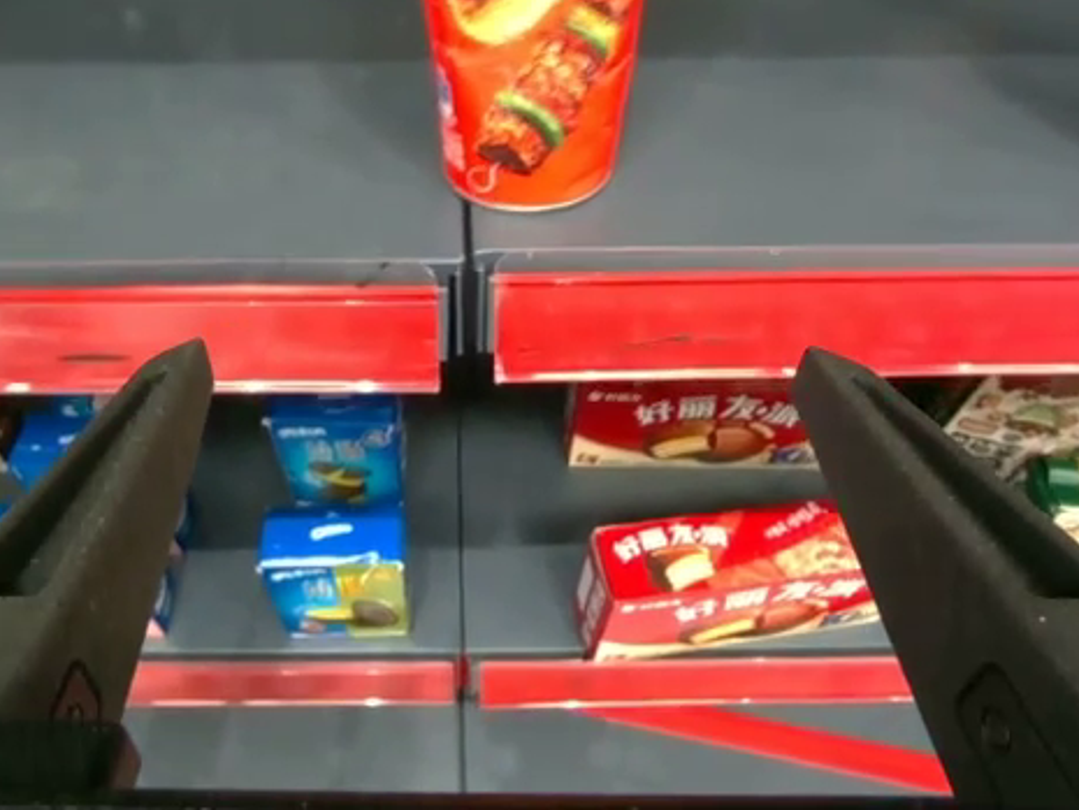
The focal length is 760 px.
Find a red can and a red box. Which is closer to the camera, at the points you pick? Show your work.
Red can: at (532, 31), depth: about 25.4 cm
Red box: at (706, 579), depth: about 53.0 cm
Depths: 25.4 < 53.0
Closer to the camera: red can
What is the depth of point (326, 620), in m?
0.58
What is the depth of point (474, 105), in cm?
27.4
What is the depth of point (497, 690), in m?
0.62
